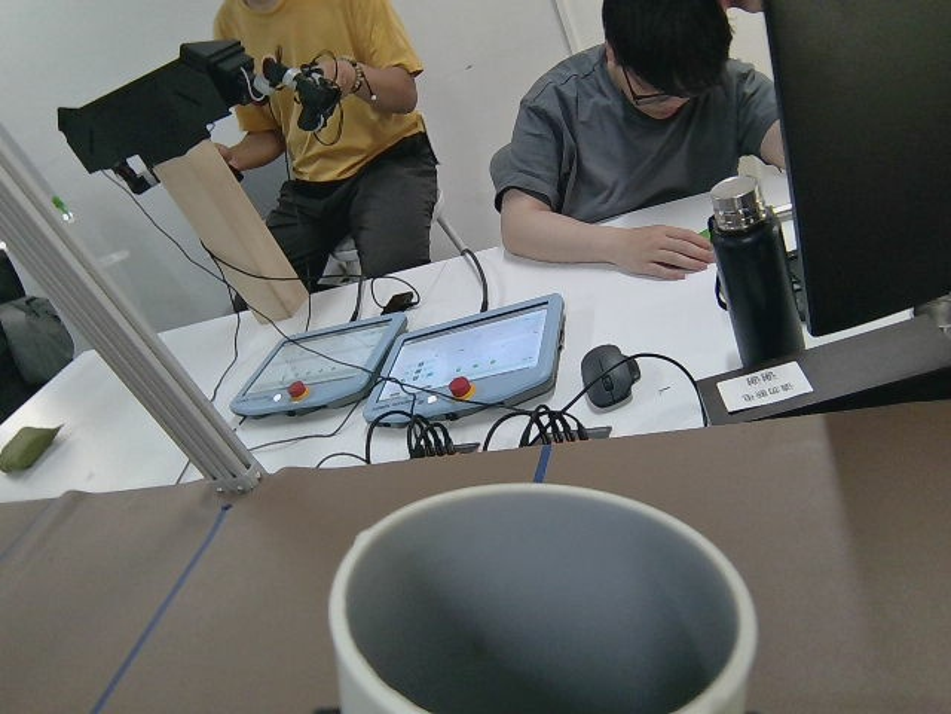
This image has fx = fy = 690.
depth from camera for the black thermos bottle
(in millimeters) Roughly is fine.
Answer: About 693 millimeters
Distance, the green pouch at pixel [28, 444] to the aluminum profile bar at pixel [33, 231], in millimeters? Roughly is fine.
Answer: About 1001 millimeters
